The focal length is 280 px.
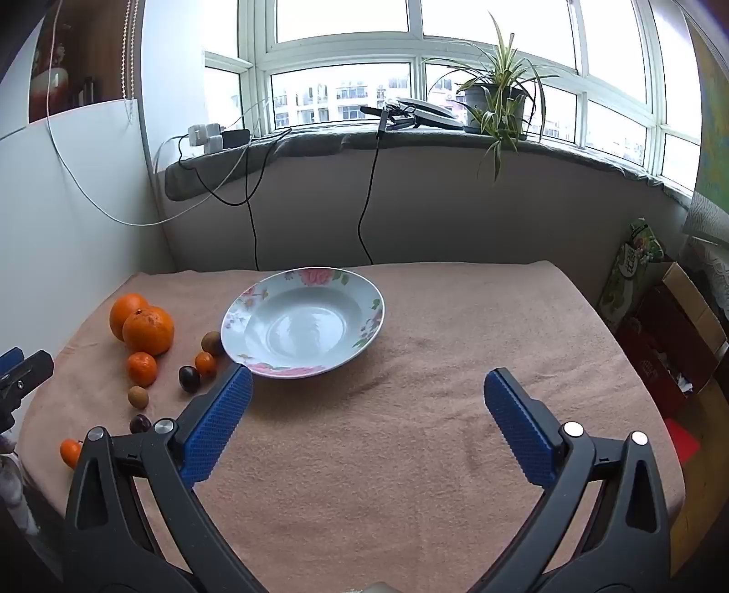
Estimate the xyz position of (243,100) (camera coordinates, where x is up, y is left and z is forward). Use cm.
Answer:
(82.8, 54.3, 95.2)

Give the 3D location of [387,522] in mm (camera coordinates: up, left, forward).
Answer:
(-158, -14, 139)

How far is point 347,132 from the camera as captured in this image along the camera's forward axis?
454 mm

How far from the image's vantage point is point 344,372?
0.853 feet

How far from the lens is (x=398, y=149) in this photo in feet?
1.500

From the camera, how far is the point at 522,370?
241 mm

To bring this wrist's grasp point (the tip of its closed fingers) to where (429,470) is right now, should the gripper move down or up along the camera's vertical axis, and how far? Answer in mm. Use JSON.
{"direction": "down", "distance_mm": 97}

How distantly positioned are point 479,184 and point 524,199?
0.357 feet

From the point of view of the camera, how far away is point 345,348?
264 millimetres

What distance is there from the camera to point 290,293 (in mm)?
347

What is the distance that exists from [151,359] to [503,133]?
1.832 feet

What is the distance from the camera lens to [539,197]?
487mm

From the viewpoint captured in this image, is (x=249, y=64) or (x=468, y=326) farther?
(x=249, y=64)

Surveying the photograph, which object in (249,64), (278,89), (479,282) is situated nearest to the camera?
(479,282)

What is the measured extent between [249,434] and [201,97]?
2.950ft

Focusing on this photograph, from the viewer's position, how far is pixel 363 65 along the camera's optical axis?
37.55 inches

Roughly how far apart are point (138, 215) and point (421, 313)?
0.624 metres

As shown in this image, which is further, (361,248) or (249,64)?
(249,64)

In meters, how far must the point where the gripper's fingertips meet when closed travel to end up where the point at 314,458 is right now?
0.116

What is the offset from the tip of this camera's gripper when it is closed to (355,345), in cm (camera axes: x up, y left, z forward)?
(-1.8, 1.1, 12.8)

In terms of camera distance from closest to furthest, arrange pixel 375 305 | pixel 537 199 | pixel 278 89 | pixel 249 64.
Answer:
pixel 375 305 → pixel 537 199 → pixel 249 64 → pixel 278 89

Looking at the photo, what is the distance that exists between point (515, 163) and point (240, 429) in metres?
0.598

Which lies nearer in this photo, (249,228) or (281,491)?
(281,491)

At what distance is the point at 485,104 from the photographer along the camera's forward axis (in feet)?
1.382

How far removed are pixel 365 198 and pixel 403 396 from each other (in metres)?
0.379

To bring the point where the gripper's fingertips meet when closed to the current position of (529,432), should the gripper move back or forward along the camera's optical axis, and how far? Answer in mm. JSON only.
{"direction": "back", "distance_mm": 63}

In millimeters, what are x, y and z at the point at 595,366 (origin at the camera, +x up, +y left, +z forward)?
(-88, -255, 225)
